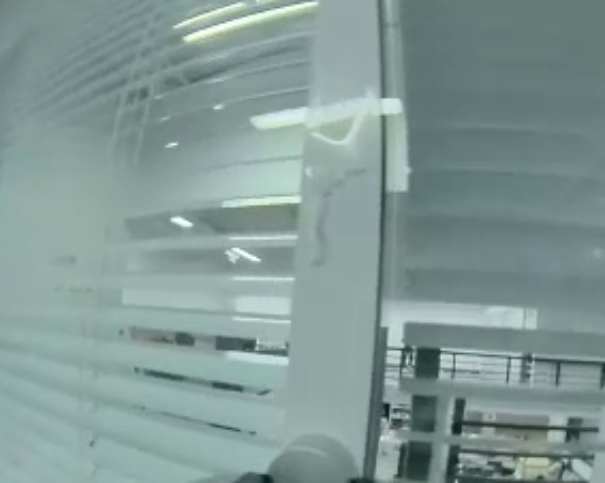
Can you tell how far point x=253, y=439 is from the camera?
13.6 cm
Compare the depth of point x=582, y=407 and point x=216, y=343; which is closer to the camera?
point x=582, y=407
Camera distance of point x=381, y=372?
11.1 cm
